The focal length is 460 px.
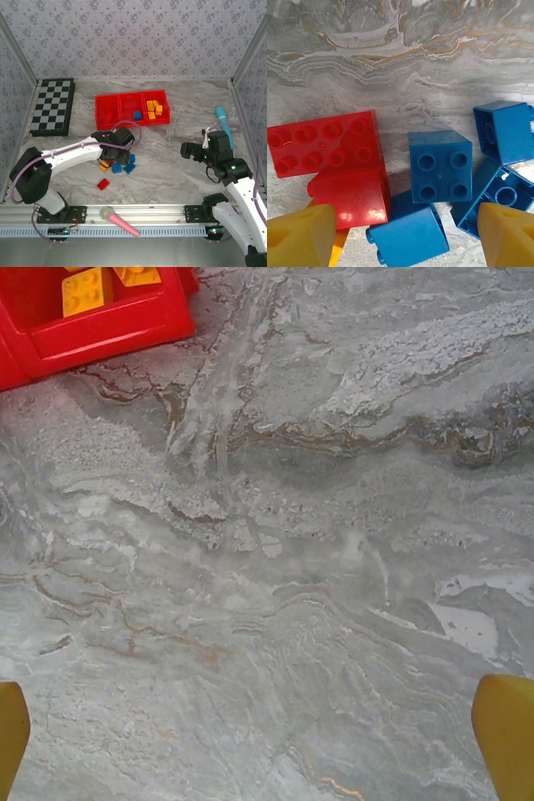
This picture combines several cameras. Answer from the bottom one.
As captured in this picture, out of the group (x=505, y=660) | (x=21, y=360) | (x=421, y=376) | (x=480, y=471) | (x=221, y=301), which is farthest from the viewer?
(x=221, y=301)

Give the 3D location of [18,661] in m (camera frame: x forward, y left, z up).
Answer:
(0.280, 0.158, -0.081)

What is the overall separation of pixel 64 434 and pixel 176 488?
4.02 inches

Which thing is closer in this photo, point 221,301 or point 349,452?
point 349,452

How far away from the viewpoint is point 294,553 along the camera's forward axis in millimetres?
259

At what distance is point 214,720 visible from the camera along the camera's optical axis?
9.67 inches

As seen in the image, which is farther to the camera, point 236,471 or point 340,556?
point 236,471

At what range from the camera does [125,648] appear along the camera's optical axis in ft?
0.88

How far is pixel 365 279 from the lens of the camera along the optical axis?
293 mm

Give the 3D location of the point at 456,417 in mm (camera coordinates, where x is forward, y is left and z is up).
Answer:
(257, -106, 65)

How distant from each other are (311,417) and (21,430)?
0.21 metres

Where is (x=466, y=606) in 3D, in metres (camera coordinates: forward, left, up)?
(0.233, -0.100, -0.036)

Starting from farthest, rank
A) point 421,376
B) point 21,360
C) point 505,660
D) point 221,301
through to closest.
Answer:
point 221,301, point 21,360, point 421,376, point 505,660

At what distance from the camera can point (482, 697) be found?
0.09 meters

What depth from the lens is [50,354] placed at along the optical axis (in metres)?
0.29

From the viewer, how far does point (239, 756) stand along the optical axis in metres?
0.24

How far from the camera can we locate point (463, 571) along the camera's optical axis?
23.7 cm

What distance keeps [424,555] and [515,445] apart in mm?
77

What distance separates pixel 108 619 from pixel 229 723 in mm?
97

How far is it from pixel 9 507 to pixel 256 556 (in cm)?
18.5

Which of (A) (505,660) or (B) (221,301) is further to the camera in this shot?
(B) (221,301)

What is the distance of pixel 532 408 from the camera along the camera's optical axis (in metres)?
0.25

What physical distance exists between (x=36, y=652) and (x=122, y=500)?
110 millimetres
